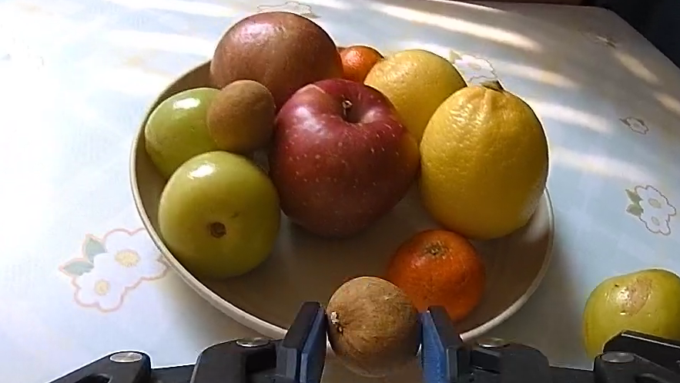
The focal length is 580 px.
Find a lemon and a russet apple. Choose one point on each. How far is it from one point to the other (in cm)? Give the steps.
Lemon: at (485, 141), depth ≈ 21.1 cm
Russet apple: at (343, 158), depth ≈ 21.1 cm
Difference in the image plane ≈ 5.3 cm
Depth difference = 21.1 - 21.1 = 0.0 cm
Straight-line distance = sqrt(difference in the image plane^2 + depth difference^2) = sqrt(5.3^2 + 0.0^2) = 5.3 cm
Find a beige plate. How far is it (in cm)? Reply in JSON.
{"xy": [305, 266], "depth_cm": 24.0}
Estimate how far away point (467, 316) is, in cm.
22.3
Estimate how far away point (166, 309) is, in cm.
21.1
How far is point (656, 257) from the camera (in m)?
0.304
